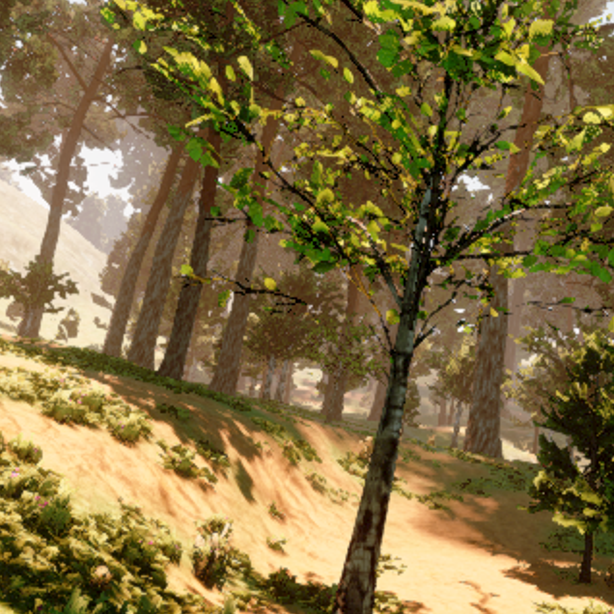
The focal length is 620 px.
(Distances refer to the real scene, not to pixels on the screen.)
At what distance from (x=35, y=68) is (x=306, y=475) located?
2765 cm

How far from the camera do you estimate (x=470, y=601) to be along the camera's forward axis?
12.1 metres

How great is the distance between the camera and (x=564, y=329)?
66816mm

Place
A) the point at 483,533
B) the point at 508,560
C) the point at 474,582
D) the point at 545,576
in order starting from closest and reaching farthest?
the point at 474,582 < the point at 545,576 < the point at 508,560 < the point at 483,533

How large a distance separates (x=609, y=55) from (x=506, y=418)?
1845 inches

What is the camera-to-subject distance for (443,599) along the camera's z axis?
12112mm

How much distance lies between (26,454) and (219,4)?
50.2 feet

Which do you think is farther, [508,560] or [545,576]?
[508,560]

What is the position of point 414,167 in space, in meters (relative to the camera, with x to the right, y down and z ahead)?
(1.50, -1.90, 8.35)

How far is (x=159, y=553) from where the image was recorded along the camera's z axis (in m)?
10.4

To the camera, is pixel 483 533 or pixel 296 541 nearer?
pixel 296 541

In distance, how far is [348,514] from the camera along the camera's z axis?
1741 cm

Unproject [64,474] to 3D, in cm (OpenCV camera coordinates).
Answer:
(-365, 263, 1049)

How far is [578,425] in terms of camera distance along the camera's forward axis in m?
15.3

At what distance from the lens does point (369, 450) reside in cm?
2180

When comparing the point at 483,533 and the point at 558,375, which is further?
the point at 558,375

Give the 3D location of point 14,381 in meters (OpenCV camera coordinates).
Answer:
(-5.42, 1.46, 13.13)

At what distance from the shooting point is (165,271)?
32.1 metres

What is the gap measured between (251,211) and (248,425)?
400 inches

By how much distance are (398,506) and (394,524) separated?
1.40 m

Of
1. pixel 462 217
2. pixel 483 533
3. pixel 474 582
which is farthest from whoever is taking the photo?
pixel 462 217

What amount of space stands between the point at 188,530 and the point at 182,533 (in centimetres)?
28

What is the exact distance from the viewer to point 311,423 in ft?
72.1
